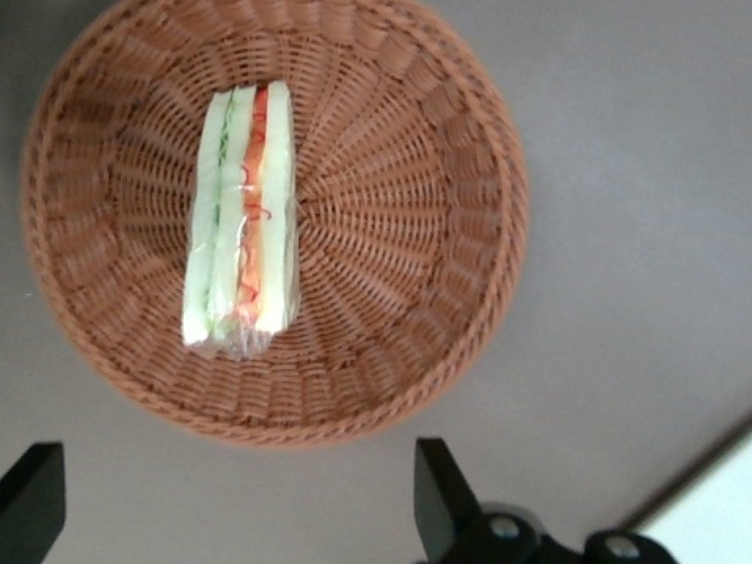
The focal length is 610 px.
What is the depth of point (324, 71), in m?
0.37
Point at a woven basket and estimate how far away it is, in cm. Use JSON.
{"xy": [410, 164], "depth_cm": 37.9}
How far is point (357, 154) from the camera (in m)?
0.38
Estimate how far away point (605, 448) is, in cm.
43.8
